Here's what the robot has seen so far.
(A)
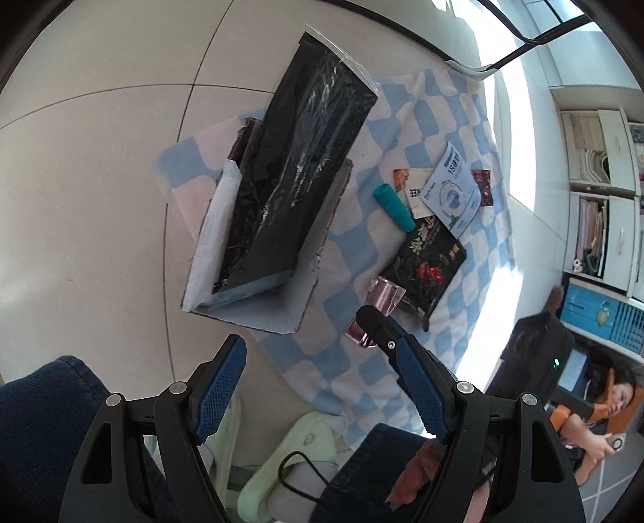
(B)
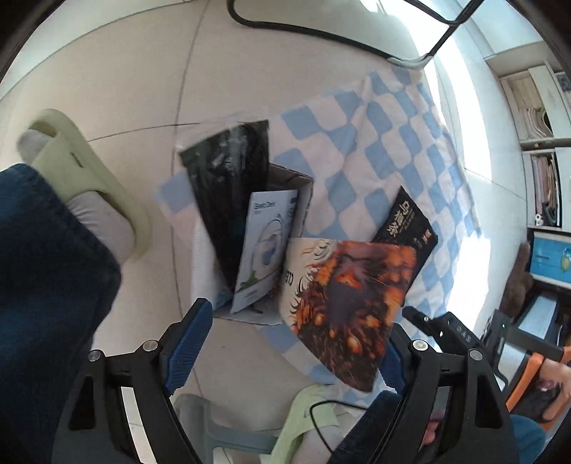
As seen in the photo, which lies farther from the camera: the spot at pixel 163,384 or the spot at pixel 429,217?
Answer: the spot at pixel 429,217
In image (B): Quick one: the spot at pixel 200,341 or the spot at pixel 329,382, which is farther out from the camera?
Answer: the spot at pixel 329,382
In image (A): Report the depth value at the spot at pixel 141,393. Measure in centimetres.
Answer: 18.9cm
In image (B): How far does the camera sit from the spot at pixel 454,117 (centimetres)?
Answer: 33.4cm
